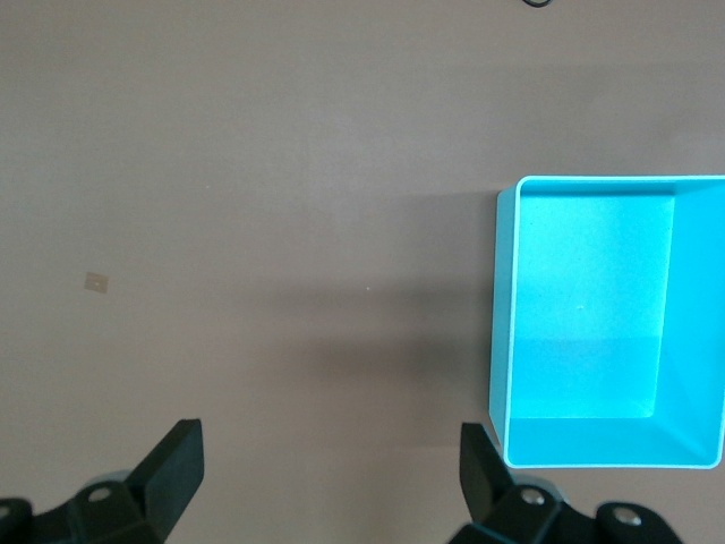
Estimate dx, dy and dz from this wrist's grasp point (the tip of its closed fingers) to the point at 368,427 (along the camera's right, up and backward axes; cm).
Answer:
(1.5, -14.7, -42.5)

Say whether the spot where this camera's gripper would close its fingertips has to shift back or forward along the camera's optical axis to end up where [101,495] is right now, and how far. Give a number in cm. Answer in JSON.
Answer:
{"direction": "back", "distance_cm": 6.0}

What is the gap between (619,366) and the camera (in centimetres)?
56.9

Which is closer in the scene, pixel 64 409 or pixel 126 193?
pixel 126 193

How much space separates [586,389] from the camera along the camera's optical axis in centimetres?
57.4

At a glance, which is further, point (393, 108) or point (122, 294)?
point (122, 294)

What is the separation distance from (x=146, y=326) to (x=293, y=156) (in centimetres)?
29.5

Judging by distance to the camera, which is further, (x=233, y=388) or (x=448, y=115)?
(x=233, y=388)

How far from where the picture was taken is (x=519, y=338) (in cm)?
56.7

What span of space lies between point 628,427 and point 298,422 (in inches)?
16.82

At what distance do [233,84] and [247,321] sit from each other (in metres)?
0.294

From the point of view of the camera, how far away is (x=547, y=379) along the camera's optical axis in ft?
1.882

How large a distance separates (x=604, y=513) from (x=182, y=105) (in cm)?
57.7

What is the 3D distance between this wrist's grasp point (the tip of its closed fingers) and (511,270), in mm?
342

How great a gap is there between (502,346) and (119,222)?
1.627 feet

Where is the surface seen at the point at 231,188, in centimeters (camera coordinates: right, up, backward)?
(-16.7, 10.6, -54.6)

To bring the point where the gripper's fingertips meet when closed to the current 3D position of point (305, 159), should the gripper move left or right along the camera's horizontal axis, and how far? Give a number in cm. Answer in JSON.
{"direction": "left", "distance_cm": 6.3}

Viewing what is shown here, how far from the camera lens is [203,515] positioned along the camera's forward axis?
2.012 ft

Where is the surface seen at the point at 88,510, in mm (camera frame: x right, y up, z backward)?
(-64, -54, -100)

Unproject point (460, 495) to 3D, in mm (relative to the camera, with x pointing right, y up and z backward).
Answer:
(131, -306, -601)

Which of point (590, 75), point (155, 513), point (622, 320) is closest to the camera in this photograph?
point (155, 513)

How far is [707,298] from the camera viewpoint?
490 millimetres

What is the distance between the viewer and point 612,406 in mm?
576

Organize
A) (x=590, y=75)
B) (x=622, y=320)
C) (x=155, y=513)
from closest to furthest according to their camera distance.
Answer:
(x=155, y=513), (x=590, y=75), (x=622, y=320)

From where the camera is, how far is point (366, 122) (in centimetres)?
53.1

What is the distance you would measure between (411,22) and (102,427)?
662mm

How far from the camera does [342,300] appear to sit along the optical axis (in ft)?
1.850
